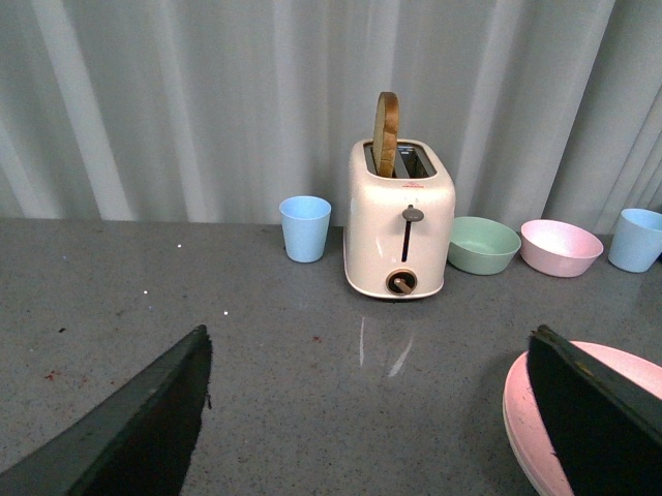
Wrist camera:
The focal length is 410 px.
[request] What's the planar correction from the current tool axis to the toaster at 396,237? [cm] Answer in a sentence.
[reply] The gripper should go 7.1cm right and 16.0cm down.
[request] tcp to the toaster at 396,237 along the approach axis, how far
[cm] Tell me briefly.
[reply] 36.1cm from the fingertips.
